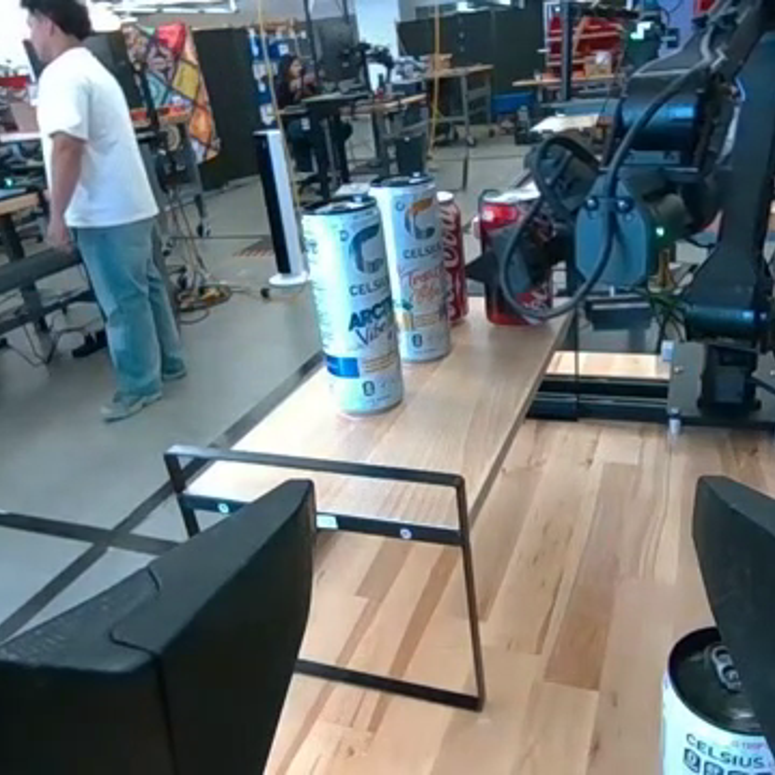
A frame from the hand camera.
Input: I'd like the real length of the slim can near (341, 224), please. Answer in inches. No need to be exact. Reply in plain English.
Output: The maximum extent of the slim can near (341, 224) is roughly 6 inches.
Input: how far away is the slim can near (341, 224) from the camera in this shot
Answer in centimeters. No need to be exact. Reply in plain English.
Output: From where the picture was taken, the slim can near (341, 224) is about 47 centimeters away.
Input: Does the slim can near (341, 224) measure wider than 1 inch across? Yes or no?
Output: Yes
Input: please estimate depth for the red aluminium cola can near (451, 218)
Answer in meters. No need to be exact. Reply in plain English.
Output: From the viewpoint of this photo, the red aluminium cola can near (451, 218) is 0.60 meters away.
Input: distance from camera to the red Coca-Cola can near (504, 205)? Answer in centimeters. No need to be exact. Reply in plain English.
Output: In camera coordinates, the red Coca-Cola can near (504, 205) has a depth of 58 centimeters.
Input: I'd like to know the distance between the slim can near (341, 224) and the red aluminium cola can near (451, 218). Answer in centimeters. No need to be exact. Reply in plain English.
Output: In the real scene, the slim can near (341, 224) and the red aluminium cola can near (451, 218) are separated by 15 centimeters, point to point.
